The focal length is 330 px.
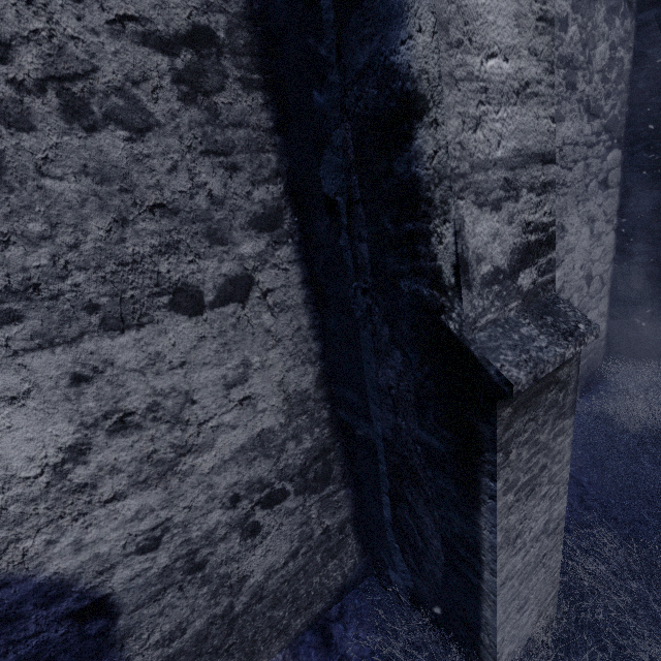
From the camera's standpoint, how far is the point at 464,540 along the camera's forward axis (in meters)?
1.55

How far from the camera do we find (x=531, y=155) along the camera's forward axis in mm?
1208

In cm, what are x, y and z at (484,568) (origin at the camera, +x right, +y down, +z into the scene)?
(69, 107, 149)

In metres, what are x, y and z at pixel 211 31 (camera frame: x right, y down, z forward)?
(-0.54, -1.36, 1.50)

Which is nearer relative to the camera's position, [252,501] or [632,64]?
[252,501]

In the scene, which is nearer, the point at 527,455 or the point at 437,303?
the point at 437,303

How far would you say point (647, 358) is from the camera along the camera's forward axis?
4270mm

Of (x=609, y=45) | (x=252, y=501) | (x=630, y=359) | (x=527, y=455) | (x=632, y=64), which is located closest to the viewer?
(x=527, y=455)

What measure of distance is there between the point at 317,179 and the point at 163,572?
228 cm

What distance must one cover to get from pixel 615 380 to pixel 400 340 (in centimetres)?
446

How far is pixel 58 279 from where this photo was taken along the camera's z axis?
1.38m

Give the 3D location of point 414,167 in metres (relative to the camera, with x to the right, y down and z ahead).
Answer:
(0.28, -0.55, 1.12)

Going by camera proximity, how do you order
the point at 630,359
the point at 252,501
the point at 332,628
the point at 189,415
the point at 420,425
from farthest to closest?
the point at 630,359, the point at 332,628, the point at 252,501, the point at 189,415, the point at 420,425

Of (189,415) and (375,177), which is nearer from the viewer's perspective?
(375,177)

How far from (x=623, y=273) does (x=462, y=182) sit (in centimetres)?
457

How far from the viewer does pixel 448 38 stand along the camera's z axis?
0.94 meters

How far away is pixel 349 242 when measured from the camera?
1.56 meters

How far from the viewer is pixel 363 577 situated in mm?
2756

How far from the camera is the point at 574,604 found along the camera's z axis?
1.93 meters

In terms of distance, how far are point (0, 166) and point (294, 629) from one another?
10.6ft

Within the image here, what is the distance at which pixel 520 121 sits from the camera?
115 centimetres

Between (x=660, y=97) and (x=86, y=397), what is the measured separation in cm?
569

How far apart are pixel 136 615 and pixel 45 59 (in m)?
2.64
